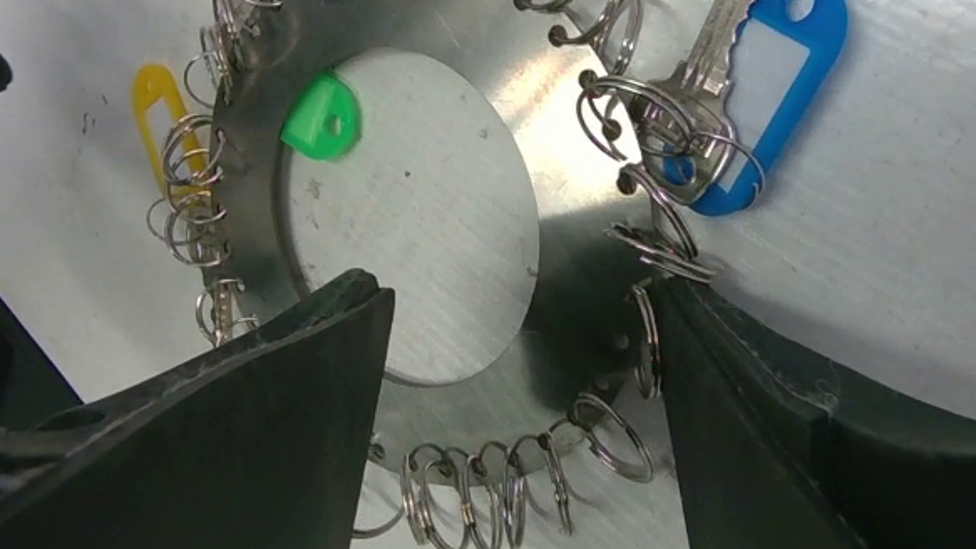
Q1. If a point cloud filter discards everything beyond a cutoff distance, which of the blue tag at <787, 47> or the green tag at <323, 118> could survive while the other is cut? Answer in JSON.
A1. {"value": "the blue tag"}

Q2. If a robot told to pick up whichever of the green tag at <323, 118> or the blue tag at <787, 47> is on the left grabbed the wrong one, which did it grab? Answer in JSON.
A2. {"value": "the blue tag"}

Q3. If a robot asked for the rightmost of the green tag at <323, 118> and the blue tag at <787, 47> picked the green tag at <323, 118>, did it make a mistake? Answer in JSON.
A3. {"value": "yes"}

Q4. Someone ordered these by distance from the lens, farthest first: the green tag at <323, 118>, then the blue tag at <787, 47>. Is that correct or wrong? Answer in JSON.
A4. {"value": "correct"}

